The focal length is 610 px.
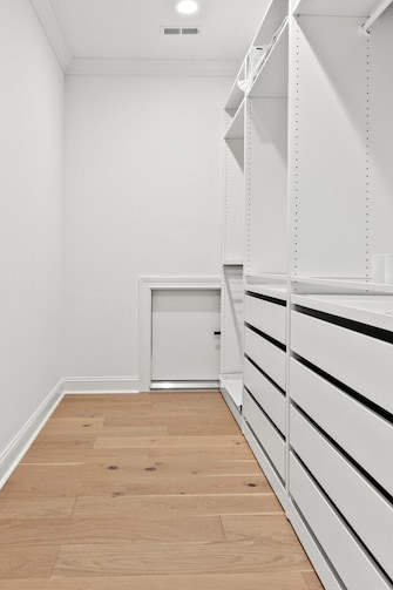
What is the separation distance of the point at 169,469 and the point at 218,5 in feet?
8.46

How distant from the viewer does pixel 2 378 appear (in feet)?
8.65

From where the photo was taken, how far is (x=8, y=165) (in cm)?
270

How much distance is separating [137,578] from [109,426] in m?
1.83

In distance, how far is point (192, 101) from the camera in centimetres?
451

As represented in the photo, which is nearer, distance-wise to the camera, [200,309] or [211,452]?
[211,452]

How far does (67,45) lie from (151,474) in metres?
2.95

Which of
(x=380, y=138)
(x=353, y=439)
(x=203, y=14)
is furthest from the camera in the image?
(x=203, y=14)

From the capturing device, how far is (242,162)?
4.50 meters

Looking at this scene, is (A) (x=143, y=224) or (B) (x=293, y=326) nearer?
(B) (x=293, y=326)

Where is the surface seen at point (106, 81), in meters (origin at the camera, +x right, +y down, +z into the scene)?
(-0.67, -1.59, 4.46)

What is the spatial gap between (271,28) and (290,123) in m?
0.97

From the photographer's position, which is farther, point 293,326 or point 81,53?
point 81,53

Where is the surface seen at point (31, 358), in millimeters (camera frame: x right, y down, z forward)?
(-894, 338, 3283)

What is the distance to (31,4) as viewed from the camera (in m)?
3.17

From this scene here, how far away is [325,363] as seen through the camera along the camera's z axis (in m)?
1.79

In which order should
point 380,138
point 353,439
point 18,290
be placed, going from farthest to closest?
1. point 18,290
2. point 380,138
3. point 353,439

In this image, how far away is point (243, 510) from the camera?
2336mm

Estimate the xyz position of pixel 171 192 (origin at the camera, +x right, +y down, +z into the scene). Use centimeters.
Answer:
(-19, -76, 454)

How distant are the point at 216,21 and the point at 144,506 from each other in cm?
288

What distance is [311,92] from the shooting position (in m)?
2.15

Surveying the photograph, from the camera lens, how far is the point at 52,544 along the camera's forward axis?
6.63ft

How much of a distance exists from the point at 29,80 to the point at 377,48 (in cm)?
184
